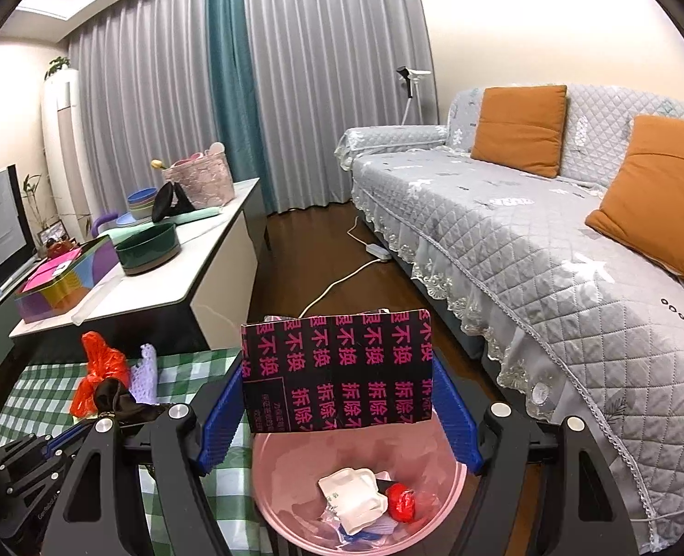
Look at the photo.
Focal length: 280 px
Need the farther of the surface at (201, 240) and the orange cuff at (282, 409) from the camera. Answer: No orange cuff in this image.
Check whether the camera can see a red wrapper. True or false? Answer: True.
